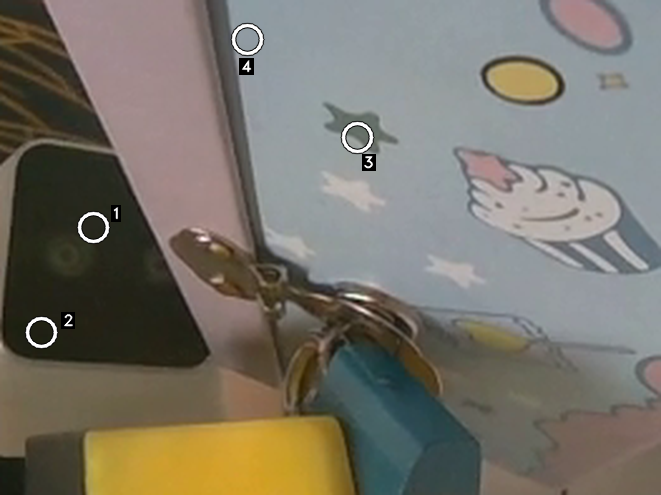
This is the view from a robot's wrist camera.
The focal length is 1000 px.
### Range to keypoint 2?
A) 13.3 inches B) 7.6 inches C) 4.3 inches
B

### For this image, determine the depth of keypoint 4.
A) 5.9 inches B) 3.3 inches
B

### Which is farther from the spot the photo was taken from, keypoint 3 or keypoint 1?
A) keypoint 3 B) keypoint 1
B

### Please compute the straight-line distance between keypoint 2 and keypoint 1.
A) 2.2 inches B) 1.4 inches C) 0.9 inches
C

